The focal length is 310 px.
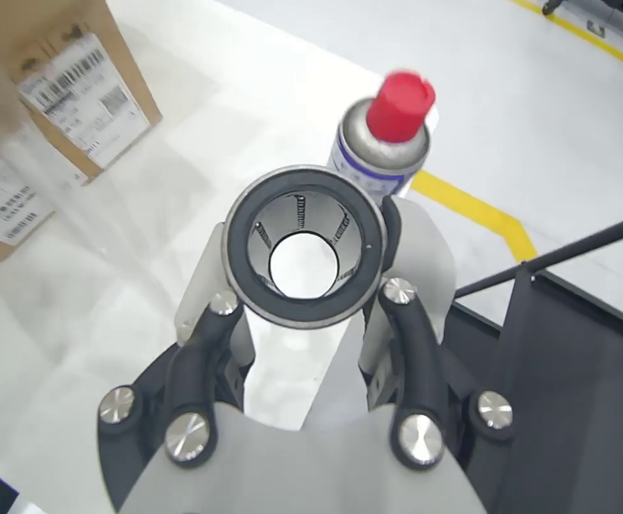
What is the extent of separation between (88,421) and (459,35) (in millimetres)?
1885

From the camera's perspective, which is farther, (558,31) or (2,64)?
(558,31)

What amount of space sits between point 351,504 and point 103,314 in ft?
1.067

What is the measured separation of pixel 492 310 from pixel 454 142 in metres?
0.649

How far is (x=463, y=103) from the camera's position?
1222mm

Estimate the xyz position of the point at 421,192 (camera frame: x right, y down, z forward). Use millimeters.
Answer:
(389, -228, 1073)

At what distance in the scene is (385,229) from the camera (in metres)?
0.093

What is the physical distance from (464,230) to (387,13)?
1158 millimetres

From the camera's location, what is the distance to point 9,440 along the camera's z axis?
0.266 meters

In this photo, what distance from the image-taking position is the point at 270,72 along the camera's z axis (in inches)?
15.33

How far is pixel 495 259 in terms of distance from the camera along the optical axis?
102.4 centimetres

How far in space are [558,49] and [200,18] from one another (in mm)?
1948

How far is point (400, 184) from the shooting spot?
203 millimetres

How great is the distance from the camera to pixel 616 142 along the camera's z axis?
126.3 centimetres

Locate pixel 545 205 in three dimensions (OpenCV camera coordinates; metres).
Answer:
(0.896, -0.192, 1.113)

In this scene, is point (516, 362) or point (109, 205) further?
point (516, 362)

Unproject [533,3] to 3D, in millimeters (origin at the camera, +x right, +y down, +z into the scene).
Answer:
(1310, -1484, 1534)

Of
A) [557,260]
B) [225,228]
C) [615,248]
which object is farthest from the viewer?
[615,248]

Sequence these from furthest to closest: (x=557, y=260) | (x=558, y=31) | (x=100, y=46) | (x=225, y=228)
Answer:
(x=558, y=31) → (x=557, y=260) → (x=100, y=46) → (x=225, y=228)

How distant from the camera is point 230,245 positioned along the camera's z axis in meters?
0.091

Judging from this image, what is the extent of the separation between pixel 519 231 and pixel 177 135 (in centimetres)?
115.7

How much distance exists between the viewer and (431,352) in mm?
75

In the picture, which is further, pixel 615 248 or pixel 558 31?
pixel 558 31
